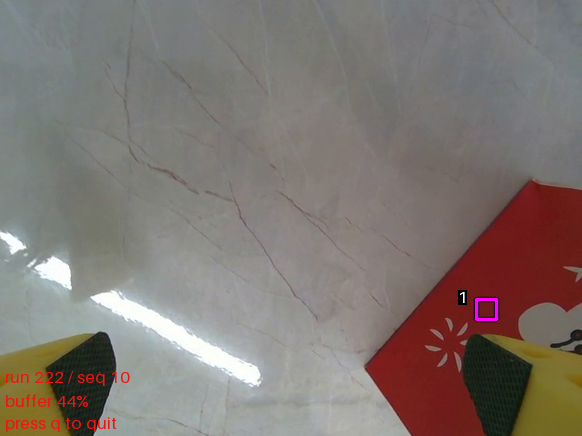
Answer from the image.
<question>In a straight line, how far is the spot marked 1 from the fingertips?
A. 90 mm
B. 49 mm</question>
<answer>A. 90 mm</answer>
